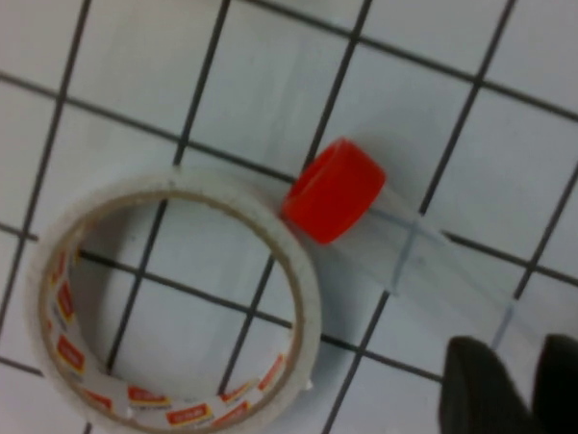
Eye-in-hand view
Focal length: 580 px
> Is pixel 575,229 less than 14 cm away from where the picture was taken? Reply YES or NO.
NO
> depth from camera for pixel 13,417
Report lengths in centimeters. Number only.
21.6
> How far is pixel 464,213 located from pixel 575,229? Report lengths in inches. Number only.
1.5
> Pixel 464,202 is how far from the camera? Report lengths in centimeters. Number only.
20.1
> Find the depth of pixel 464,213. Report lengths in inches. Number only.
7.9
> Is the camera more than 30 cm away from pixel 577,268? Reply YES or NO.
NO
